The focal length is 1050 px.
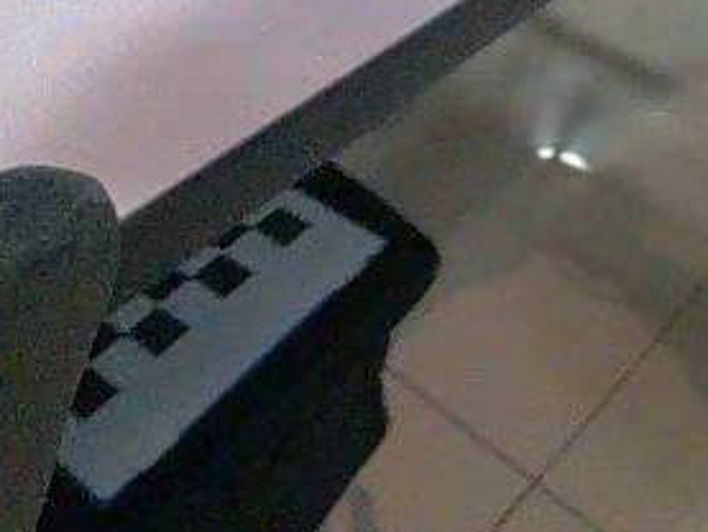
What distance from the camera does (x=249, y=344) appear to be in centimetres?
70.5

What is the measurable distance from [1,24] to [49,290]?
10.3 cm

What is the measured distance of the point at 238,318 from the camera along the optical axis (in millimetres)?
714

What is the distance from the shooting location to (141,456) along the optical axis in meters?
0.651

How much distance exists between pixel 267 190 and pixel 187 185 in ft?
0.066

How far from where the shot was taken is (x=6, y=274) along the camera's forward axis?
0.076 m

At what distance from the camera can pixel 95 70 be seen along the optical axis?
16.5 centimetres

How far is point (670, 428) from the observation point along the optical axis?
0.950 m

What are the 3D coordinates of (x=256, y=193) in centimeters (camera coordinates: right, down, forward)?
(-1.6, -1.2, 16.9)

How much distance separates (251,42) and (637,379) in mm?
865

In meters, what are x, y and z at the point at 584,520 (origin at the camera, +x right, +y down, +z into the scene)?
(0.192, 0.211, 0.904)

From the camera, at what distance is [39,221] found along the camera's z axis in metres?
0.084

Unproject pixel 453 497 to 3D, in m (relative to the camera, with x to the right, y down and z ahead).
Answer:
(0.084, 0.193, 0.908)

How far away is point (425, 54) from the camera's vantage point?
185 mm

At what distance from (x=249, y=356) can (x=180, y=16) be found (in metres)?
0.536

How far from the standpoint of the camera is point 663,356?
996 mm

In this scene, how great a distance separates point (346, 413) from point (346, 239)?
0.141 m

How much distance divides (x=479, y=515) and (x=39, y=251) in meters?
0.855
